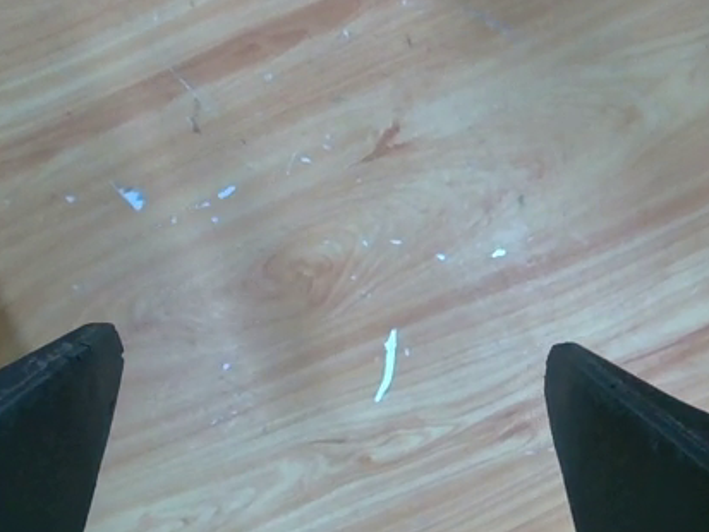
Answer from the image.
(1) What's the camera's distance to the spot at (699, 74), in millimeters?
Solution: Around 336 mm.
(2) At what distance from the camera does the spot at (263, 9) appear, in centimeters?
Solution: Around 32.7 cm.
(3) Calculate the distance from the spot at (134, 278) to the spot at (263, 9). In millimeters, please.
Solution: Around 133 mm.
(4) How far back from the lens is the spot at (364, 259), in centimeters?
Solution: Around 33.5 cm.
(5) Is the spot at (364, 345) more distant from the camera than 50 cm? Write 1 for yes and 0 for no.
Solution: 0
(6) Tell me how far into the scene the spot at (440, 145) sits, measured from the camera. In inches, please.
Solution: Around 13.1 in.
